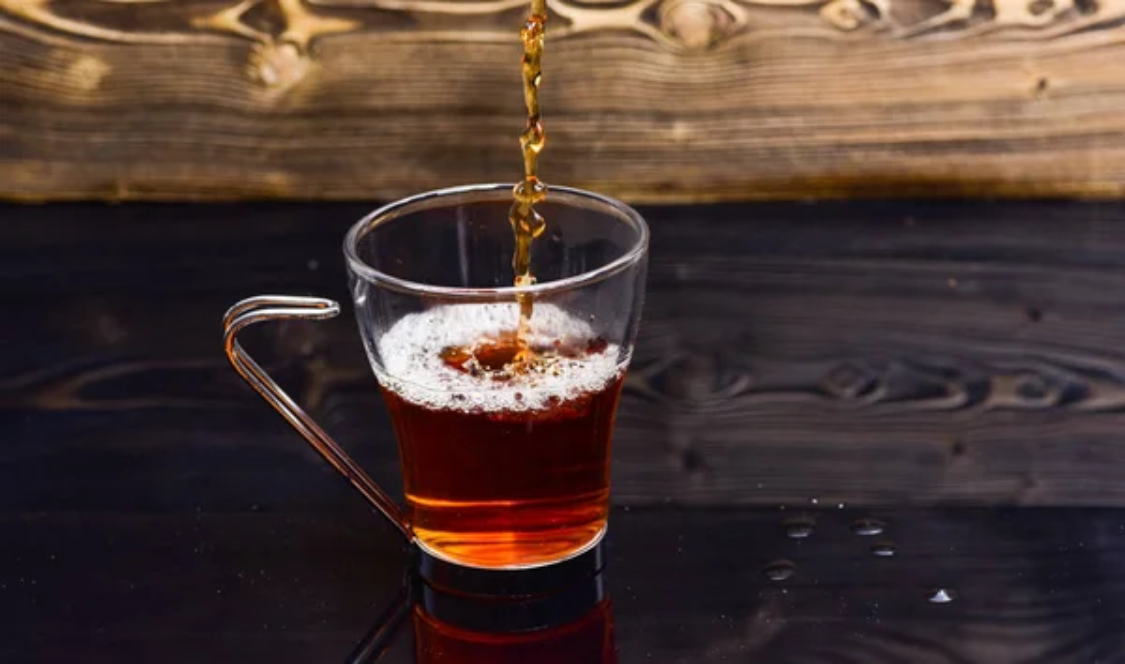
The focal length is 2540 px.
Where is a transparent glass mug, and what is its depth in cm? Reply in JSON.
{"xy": [464, 379], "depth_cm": 67.9}
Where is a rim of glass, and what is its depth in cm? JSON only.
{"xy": [475, 197], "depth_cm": 72.3}
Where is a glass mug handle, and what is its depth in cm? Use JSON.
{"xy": [287, 404], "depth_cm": 69.7}
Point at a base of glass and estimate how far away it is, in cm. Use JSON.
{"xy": [512, 573], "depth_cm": 70.5}
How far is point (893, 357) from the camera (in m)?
0.842
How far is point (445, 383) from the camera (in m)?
0.679
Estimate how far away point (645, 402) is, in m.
0.815
